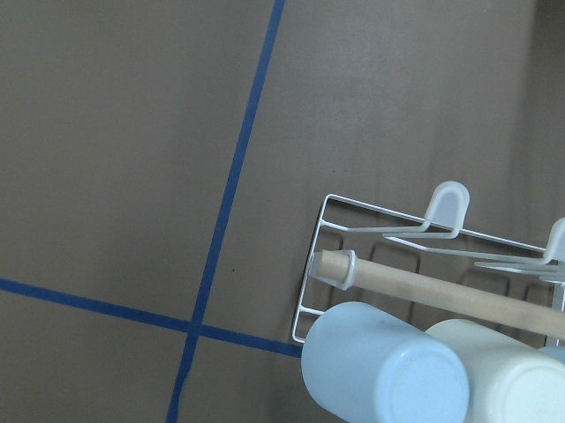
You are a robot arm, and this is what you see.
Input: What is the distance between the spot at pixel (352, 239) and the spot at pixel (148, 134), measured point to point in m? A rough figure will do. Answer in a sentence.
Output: The real-world distance between the spot at pixel (352, 239) and the spot at pixel (148, 134) is approximately 0.21 metres.
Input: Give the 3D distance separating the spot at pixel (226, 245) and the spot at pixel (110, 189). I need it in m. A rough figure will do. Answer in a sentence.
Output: Going straight from the spot at pixel (226, 245) to the spot at pixel (110, 189) covers 0.12 metres.
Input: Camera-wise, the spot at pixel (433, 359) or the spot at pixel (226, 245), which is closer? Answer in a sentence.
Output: Looking at the spot at pixel (433, 359) and the spot at pixel (226, 245), the camera sits closer to the spot at pixel (433, 359).
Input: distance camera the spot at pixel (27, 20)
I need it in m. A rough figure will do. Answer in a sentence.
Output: From the lens, the spot at pixel (27, 20) is about 0.39 metres away.
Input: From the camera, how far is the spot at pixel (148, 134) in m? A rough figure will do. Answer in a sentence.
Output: The depth of the spot at pixel (148, 134) is 0.38 metres.
